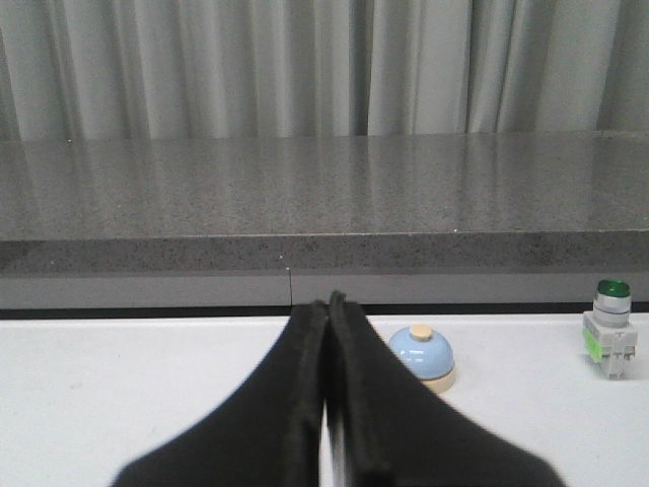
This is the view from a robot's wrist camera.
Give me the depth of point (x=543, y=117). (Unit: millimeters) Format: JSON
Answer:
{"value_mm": 1134}
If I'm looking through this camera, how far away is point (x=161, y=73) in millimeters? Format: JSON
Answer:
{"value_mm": 1068}
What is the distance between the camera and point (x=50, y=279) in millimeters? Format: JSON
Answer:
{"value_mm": 548}
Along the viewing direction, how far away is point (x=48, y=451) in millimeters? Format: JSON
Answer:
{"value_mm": 373}
